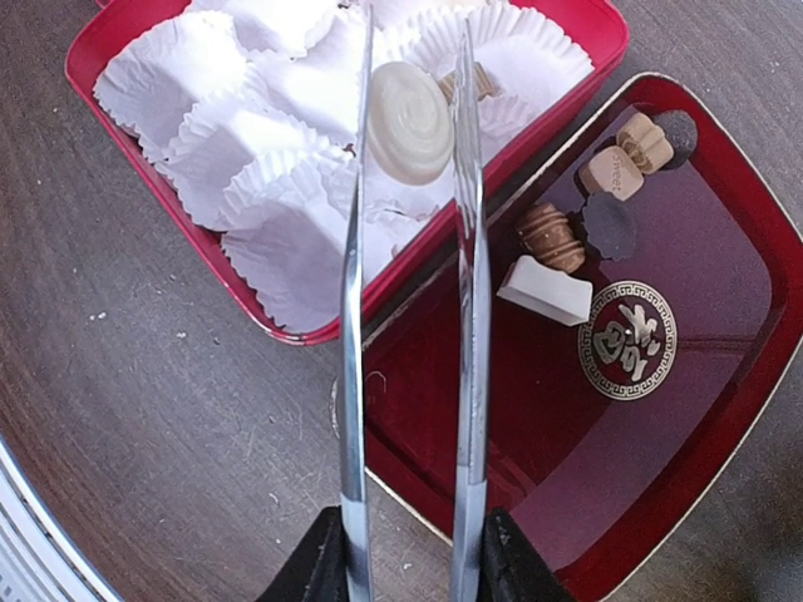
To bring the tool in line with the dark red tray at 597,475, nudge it right.
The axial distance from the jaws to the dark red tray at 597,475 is 6.4 cm.
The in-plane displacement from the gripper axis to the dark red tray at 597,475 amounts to 8.7 cm right and 5.9 cm down.
